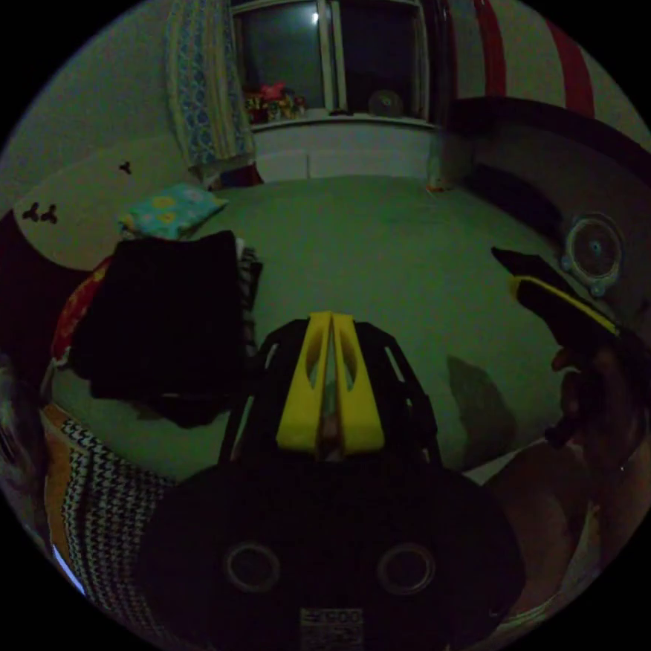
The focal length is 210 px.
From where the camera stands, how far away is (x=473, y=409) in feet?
1.257

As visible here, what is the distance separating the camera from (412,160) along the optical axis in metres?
1.638

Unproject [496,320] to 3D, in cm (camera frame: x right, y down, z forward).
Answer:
(53.8, -1.7, 52.0)

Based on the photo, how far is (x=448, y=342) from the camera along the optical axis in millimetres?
498

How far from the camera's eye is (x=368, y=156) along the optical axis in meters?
1.650

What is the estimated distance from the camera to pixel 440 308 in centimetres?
57.3

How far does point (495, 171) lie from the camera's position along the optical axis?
1.199m

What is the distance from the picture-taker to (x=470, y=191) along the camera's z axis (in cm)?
148.7

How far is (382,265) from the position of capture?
72.0 centimetres

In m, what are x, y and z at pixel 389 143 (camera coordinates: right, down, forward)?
(0.603, -1.812, 1.535)

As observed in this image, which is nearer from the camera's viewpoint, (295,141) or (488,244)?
(488,244)

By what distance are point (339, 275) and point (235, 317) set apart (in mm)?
374

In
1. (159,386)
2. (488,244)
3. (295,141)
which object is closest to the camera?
(159,386)

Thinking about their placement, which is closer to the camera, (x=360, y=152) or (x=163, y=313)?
(x=163, y=313)

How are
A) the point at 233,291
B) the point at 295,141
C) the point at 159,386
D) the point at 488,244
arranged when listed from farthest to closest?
the point at 295,141
the point at 488,244
the point at 233,291
the point at 159,386

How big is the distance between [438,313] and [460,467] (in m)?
0.419

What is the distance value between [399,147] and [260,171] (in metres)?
1.438

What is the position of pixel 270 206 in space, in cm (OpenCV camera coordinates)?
(-38.2, -81.1, 127.6)

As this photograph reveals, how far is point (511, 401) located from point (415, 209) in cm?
116.7

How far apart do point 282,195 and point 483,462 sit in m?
1.858

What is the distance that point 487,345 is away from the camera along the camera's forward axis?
474 mm

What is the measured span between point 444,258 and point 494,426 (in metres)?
0.641

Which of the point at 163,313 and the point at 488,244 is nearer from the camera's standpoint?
the point at 163,313
